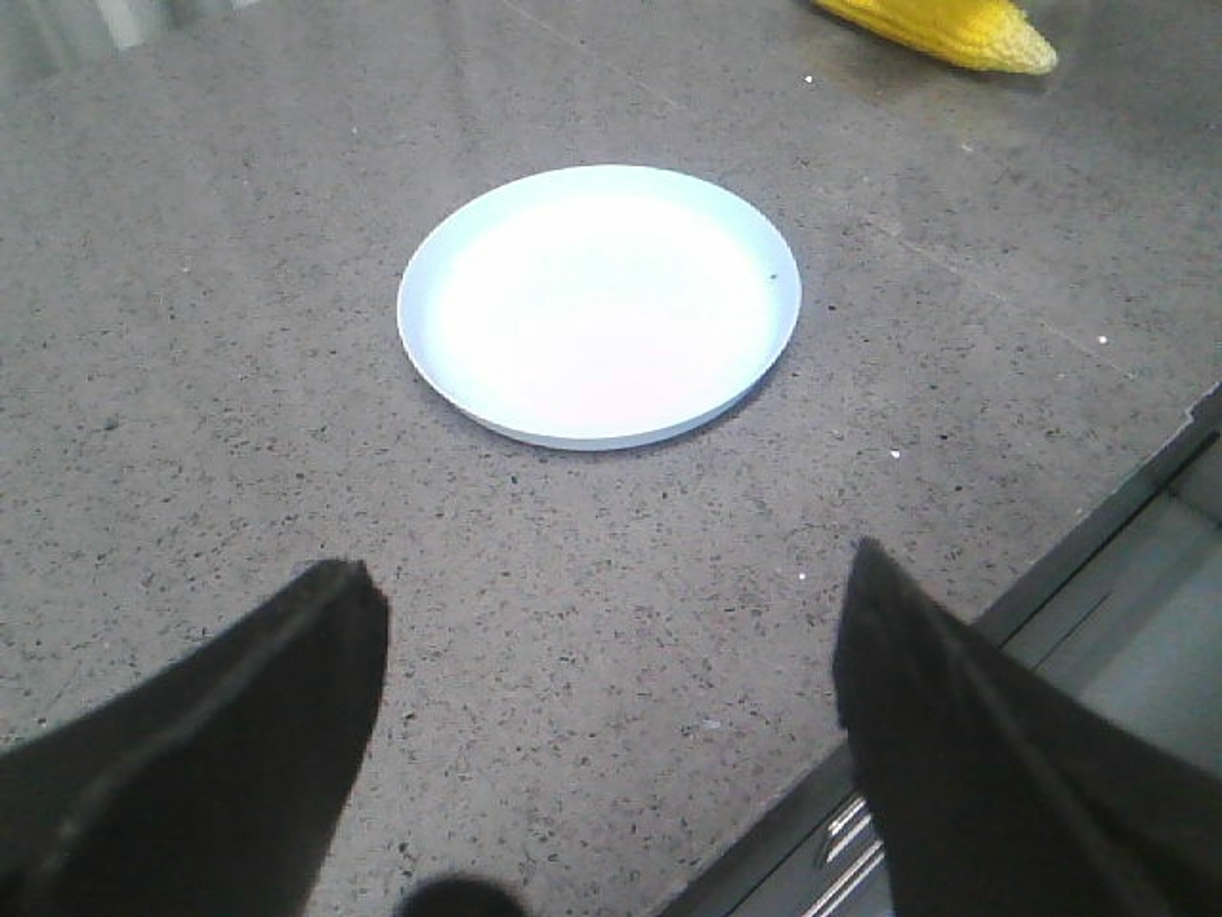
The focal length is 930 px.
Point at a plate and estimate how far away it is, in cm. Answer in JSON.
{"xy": [596, 306], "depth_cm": 44.2}
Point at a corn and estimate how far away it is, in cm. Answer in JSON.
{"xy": [969, 33], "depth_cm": 54.3}
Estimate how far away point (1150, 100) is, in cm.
53.7
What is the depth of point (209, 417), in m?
0.417
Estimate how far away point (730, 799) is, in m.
0.298
